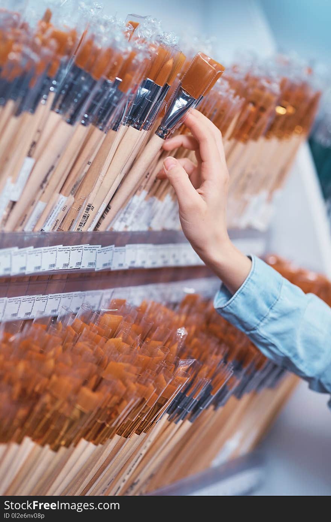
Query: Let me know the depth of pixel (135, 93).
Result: 97.3 centimeters
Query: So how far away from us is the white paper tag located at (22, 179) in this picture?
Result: 92.5 centimeters
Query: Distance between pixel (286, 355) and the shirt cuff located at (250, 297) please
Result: 11.9 centimeters
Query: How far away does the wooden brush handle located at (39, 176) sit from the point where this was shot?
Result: 93.8 centimeters
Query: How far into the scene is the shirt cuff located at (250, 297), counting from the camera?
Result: 112.5 centimeters
